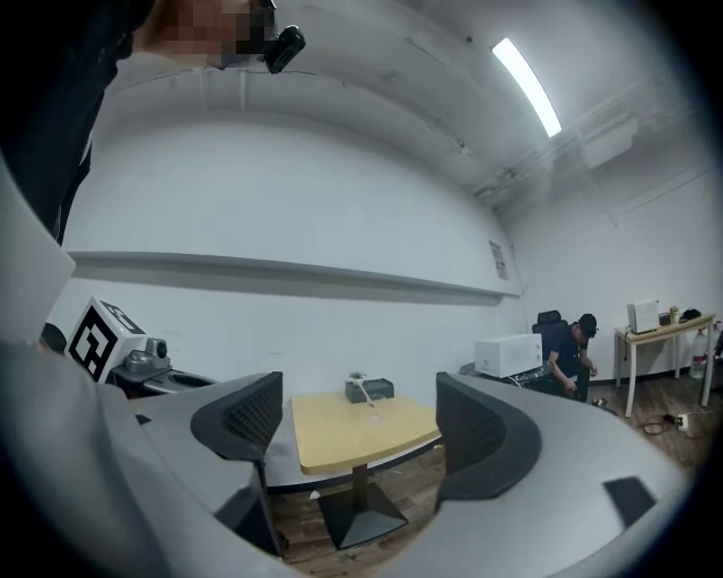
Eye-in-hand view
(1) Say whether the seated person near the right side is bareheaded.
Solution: No, not bareheaded.
(2) Straight-line distance, pixel (356, 234) to the spot at (375, 418)?
Solution: 102.9 cm
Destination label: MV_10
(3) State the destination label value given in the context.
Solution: MV_10
(4) How much farther into the scene does pixel (369, 208) lie than pixel (271, 210)?
Solution: 30.9 cm
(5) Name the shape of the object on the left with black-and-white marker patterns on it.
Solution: A cube
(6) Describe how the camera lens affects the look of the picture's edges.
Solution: The wide fisheye view bends straight lines and darkens the corners.
(7) Tell me if the spot at (375, 418) is beyond 200 cm from the camera. Write 1 for yes and 0 for no.
Solution: 0
